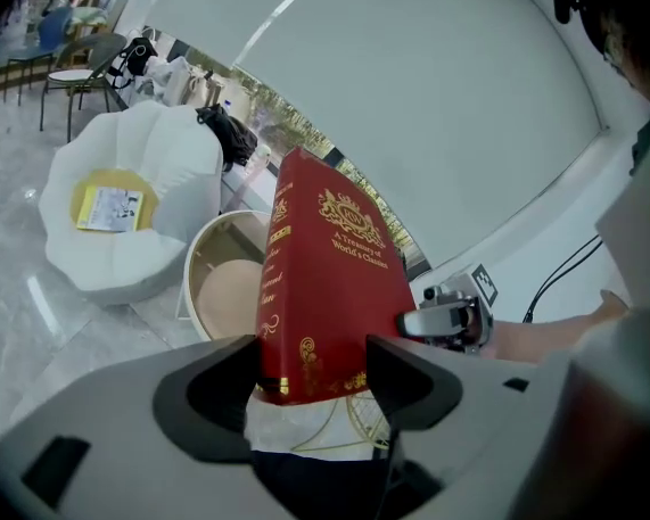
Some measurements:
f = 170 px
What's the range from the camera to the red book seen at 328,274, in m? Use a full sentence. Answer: The red book seen at 328,274 sits 0.108 meters from the camera.
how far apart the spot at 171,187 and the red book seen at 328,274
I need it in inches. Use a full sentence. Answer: The actual distance between the spot at 171,187 and the red book seen at 328,274 is close to 30.4 inches.
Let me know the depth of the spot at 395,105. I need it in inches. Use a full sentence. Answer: From the viewpoint of this photo, the spot at 395,105 is 23.7 inches away.
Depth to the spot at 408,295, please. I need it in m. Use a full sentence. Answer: Seen from the camera, the spot at 408,295 lies at a depth of 0.151 meters.
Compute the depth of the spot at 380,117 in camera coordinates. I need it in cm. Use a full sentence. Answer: The spot at 380,117 sits 65.0 centimeters from the camera.
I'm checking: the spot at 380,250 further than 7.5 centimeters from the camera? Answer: Yes
